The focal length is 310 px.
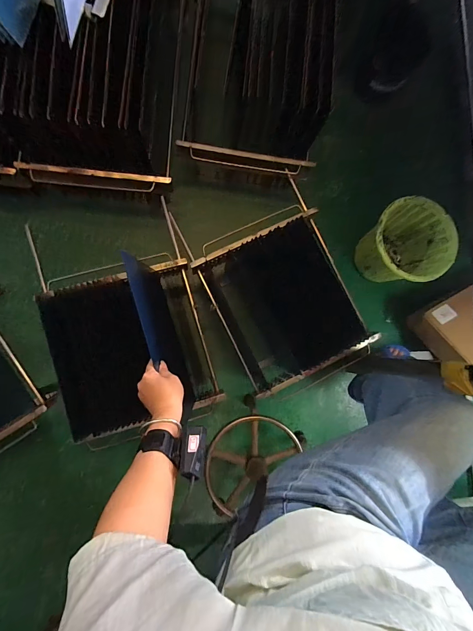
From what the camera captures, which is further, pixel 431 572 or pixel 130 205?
pixel 130 205

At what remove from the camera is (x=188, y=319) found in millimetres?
900

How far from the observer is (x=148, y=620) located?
0.677ft

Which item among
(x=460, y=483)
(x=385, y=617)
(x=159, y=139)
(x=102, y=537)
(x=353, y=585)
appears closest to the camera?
(x=385, y=617)

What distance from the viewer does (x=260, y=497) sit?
1.449 ft

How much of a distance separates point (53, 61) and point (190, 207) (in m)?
0.531

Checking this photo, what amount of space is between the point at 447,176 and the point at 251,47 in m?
0.674

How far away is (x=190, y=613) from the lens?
205 mm

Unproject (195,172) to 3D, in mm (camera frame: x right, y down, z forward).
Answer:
(-143, -498, 1091)

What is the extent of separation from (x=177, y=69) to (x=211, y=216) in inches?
17.71

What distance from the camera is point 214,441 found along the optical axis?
99.4cm

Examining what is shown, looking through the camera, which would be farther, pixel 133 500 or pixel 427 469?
pixel 427 469

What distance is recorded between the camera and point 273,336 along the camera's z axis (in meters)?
1.030

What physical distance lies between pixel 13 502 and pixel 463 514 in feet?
4.074

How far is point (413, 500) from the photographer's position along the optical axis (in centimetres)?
43.3

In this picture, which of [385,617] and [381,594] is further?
[381,594]

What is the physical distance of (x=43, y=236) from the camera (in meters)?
1.019

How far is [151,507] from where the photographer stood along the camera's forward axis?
0.385m

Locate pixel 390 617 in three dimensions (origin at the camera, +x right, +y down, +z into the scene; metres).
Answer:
(0.100, 0.197, 0.204)

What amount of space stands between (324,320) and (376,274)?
13.14 inches

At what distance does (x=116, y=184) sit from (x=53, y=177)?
0.175 meters

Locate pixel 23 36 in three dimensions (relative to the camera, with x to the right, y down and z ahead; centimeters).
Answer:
(-46.1, -60.4, 67.7)

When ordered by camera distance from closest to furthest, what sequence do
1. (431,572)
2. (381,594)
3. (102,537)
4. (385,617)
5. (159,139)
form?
(385,617), (381,594), (102,537), (431,572), (159,139)
